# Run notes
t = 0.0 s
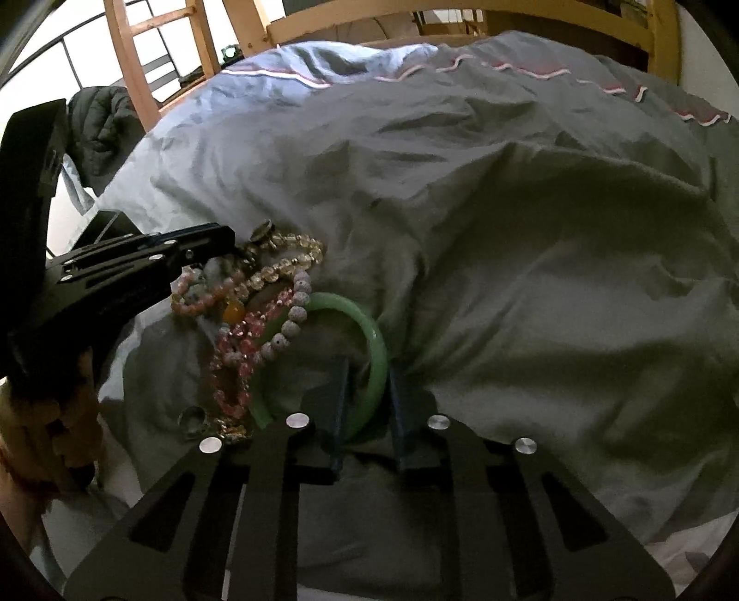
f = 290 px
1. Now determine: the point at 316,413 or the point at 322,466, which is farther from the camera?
point at 316,413
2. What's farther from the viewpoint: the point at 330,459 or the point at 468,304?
point at 468,304
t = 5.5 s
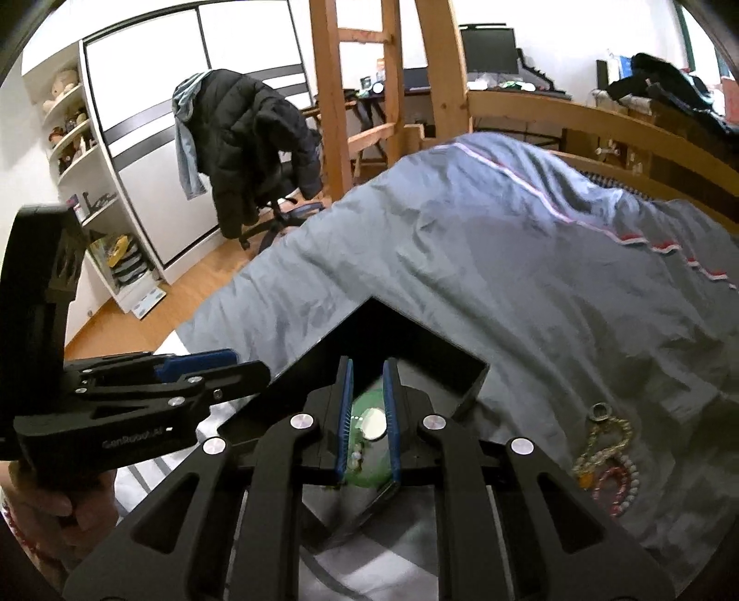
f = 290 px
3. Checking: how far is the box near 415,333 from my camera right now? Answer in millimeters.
227
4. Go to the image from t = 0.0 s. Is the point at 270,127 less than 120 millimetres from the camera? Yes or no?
No
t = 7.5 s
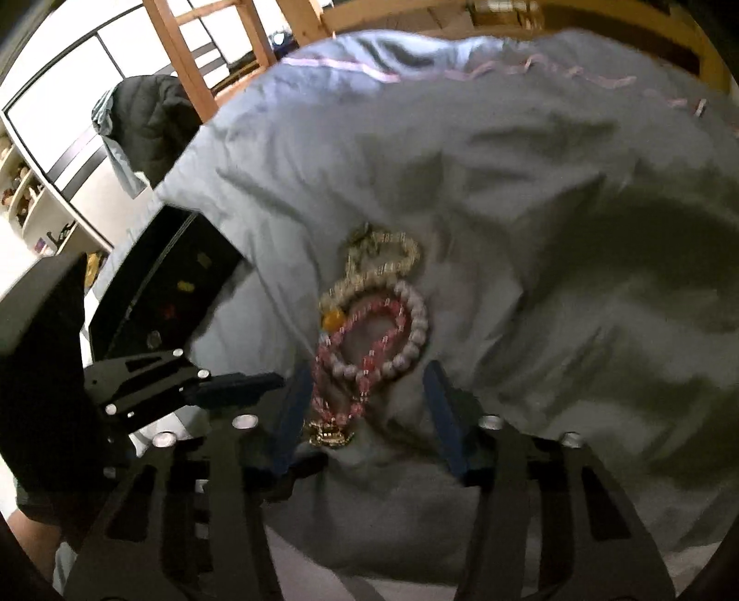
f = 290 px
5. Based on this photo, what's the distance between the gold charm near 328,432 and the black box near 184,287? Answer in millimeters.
167
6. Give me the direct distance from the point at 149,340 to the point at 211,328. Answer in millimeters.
60
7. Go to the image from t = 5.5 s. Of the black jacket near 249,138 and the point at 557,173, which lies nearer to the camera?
point at 557,173
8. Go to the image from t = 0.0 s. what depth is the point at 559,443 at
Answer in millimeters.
74
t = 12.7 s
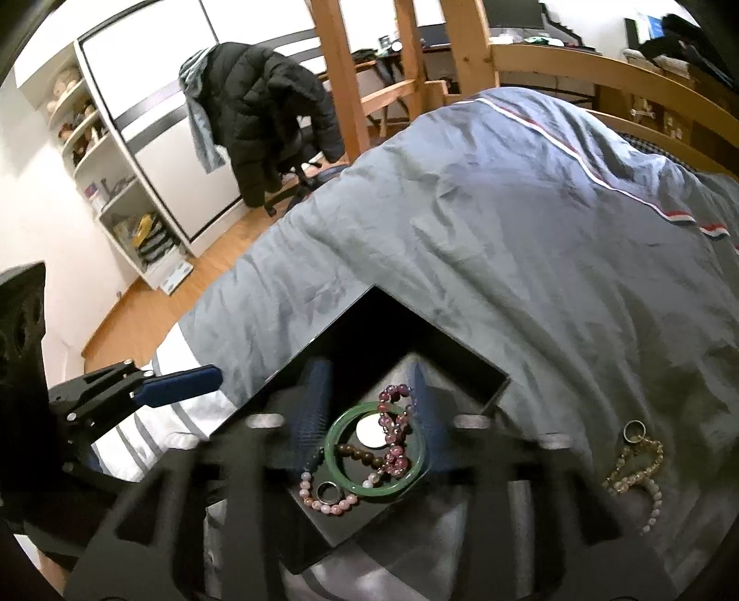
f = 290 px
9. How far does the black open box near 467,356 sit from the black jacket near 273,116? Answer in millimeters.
1185
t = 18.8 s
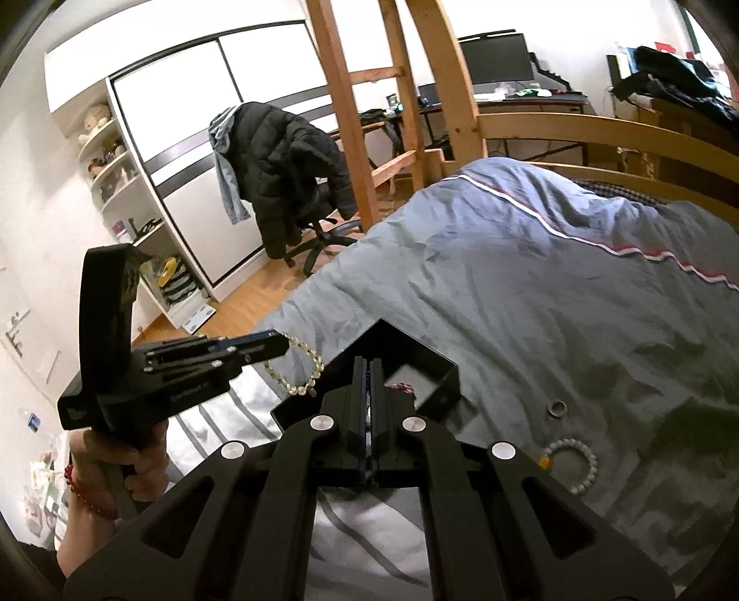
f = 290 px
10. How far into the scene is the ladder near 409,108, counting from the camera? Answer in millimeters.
679
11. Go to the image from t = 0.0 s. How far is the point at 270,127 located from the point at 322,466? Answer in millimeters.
349
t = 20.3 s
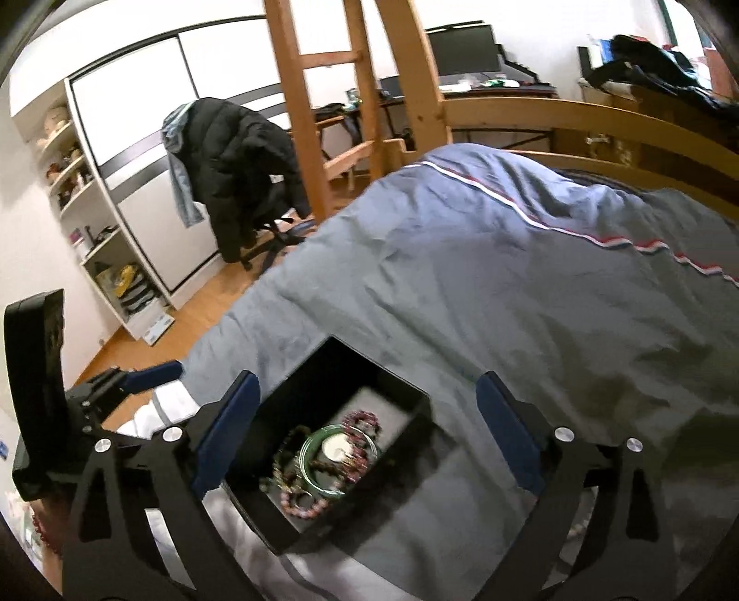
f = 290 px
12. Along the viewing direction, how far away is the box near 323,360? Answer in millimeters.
270
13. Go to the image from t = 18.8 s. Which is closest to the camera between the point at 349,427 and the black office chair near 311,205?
point at 349,427
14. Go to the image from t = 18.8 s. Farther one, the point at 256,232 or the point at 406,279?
point at 256,232
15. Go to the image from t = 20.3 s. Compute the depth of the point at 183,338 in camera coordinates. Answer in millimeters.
1413
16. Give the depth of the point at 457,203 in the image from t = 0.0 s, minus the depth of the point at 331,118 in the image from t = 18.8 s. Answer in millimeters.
-2104
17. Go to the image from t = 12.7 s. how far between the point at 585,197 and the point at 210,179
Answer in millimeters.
2021
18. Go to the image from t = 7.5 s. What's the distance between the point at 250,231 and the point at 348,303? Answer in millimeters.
138
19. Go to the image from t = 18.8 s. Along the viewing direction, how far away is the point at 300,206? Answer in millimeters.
1392
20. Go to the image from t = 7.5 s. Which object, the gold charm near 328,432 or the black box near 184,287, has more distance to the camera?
black box
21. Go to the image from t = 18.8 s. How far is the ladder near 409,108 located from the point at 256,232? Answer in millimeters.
1689
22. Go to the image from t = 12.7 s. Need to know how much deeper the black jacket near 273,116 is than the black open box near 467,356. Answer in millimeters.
774
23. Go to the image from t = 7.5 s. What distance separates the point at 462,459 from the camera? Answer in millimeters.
66
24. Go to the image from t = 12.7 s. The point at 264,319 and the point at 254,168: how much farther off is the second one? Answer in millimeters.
852
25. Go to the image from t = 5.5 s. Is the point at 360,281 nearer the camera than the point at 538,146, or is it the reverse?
point at 360,281
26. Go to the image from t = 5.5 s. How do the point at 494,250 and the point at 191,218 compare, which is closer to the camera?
point at 494,250
